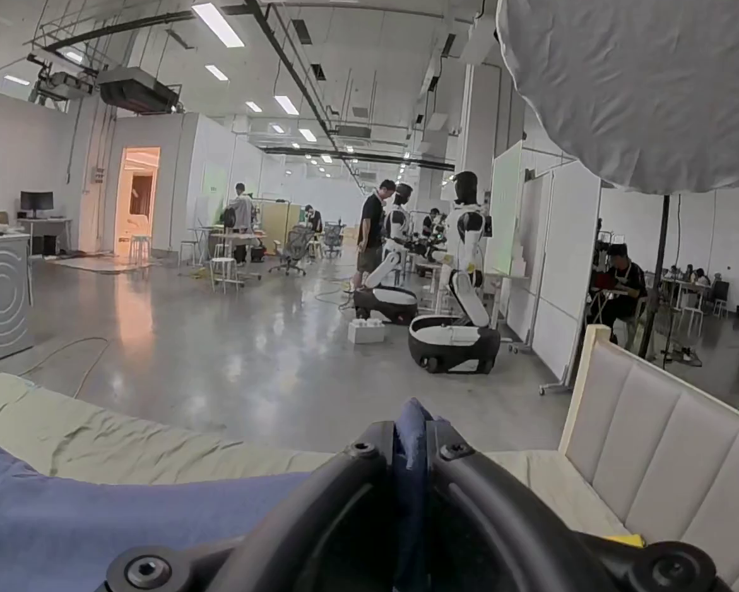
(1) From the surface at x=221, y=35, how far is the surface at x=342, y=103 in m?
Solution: 3.82 metres.
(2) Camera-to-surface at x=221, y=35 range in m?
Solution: 3.68 metres.
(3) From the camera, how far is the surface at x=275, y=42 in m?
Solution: 4.27 metres.
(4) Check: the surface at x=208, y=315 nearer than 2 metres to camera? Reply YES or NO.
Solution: NO.
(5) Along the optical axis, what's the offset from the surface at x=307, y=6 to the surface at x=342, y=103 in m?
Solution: 2.16 metres.
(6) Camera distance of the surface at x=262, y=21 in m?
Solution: 3.62 metres.
